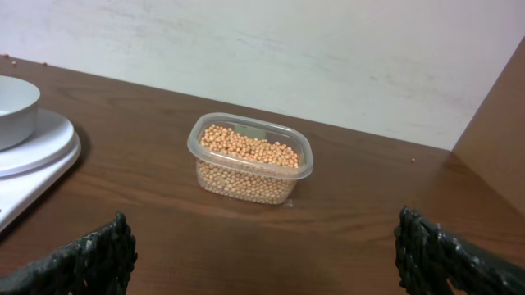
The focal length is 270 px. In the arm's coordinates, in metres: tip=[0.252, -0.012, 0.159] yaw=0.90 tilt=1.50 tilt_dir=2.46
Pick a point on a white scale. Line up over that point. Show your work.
White scale: at (41, 158)
Where the gripper would land: below the picture
Error right in the picture ≈ -0.215 m
Error up in the picture ≈ 0.169 m
Picture right, in the arm's axes = (cos(yaw), sin(yaw)) = (cos(0.90), sin(0.90)) = (0.622, 0.783)
Picture up, in the arm's axes = (-sin(yaw), cos(yaw)) = (-0.783, 0.622)
Move = error right × picture right + error up × picture up = -0.215 × (0.622, 0.783) + 0.169 × (-0.783, 0.622) = (-0.266, -0.063) m
Target = tip + move = (0.252, -0.012) + (-0.266, -0.063) = (-0.014, -0.075) m
Length of the move = √((-0.266)² + (-0.063)²) = 0.273 m
Lined up before moving (within 0.02 m)? 0.273 ≥ 0.02, so no
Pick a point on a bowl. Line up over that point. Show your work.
Bowl: at (19, 91)
Where the gripper would land: below the picture
Error right in the picture ≈ -0.273 m
Error up in the picture ≈ 0.228 m
Picture right, in the arm's axes = (cos(yaw), sin(yaw)) = (cos(0.90), sin(0.90)) = (0.622, 0.783)
Picture up, in the arm's axes = (-sin(yaw), cos(yaw)) = (-0.783, 0.622)
Move = error right × picture right + error up × picture up = -0.273 × (0.622, 0.783) + 0.228 × (-0.783, 0.622) = (-0.348, -0.072) m
Target = tip + move = (0.252, -0.012) + (-0.348, -0.072) = (-0.096, -0.084) m
Length of the move = √((-0.348)² + (-0.072)²) = 0.355 m
Lined up before moving (within 0.02 m)? 0.355 ≥ 0.02, so no
